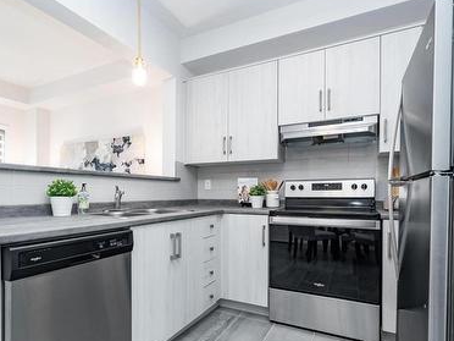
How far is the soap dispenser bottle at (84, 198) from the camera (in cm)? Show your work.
Edges: (83, 182), (83, 213)
Actual size ≈ 20.8 cm
Apparent size = 213 − 182 = 31 px
Focal length ≈ 270 px
Distance from the camera = focal length × actual size / apparent size = 270 × 20.8 / 31 = 181.2 cm
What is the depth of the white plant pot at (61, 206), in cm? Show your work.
Edges: (50, 202), (73, 202)
Actual size ≈ 13.9 cm
Apparent size = 73 − 50 = 23 px
Distance from the camera = focal length × actual size / apparent size = 270 × 13.9 / 23 = 163.2 cm
